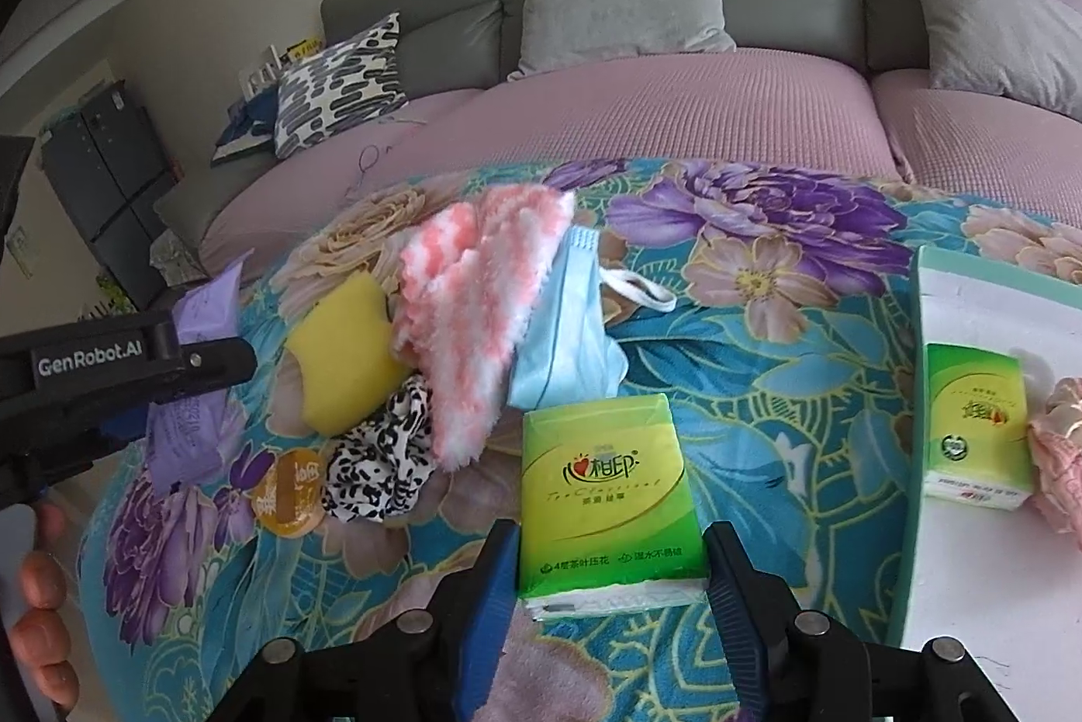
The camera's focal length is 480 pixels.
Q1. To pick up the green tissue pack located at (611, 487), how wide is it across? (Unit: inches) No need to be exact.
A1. It measures about 2 inches.

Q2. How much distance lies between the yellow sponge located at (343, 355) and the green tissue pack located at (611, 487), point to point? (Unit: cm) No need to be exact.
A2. Around 19 centimetres, point to point.

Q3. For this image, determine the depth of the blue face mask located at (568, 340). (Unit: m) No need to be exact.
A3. That's 0.17 metres.

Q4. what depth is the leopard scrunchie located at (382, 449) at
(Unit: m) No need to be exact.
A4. Around 0.15 metres.

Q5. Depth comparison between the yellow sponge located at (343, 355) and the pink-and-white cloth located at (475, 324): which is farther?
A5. That would be the yellow sponge.

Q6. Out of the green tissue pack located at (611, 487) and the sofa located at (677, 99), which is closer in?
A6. The green tissue pack is closer to the camera.

